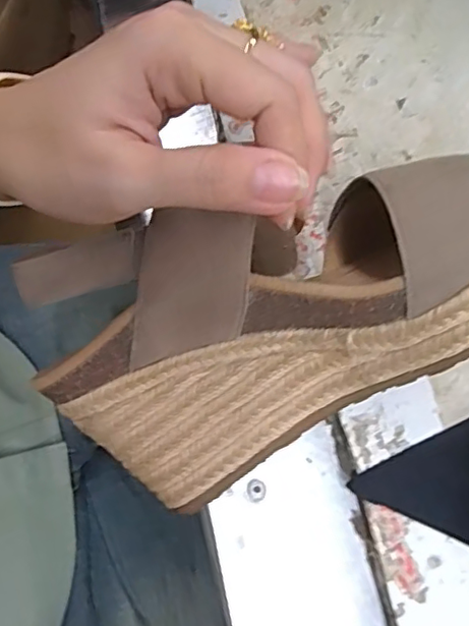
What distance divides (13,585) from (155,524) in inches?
4.47

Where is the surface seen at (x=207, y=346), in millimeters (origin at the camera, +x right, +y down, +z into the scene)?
(-12, 11, 241)

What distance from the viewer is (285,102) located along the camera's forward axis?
170 millimetres

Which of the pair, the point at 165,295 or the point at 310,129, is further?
the point at 165,295

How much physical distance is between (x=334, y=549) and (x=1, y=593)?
0.838 ft

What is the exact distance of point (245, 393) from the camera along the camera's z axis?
249 mm

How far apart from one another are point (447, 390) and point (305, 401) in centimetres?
8.0

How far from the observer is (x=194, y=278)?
0.221m

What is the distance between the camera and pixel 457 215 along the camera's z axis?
20.0 centimetres

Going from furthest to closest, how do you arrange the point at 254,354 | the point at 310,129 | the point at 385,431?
the point at 385,431
the point at 254,354
the point at 310,129

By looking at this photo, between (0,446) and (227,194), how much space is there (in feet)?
0.876

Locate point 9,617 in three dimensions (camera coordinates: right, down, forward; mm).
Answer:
(-126, 164, 352)

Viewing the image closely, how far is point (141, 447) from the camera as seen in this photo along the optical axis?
25.1 cm

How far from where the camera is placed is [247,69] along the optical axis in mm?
165

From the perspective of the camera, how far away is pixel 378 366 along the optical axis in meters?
0.236

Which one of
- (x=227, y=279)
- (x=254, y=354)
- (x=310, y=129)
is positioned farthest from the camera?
(x=254, y=354)

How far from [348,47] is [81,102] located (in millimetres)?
196

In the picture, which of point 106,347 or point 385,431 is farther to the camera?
point 385,431

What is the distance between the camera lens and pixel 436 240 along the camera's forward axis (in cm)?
20.1

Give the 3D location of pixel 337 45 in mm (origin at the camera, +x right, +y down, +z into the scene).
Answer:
(57, -150, 309)

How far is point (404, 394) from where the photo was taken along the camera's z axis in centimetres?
28.8
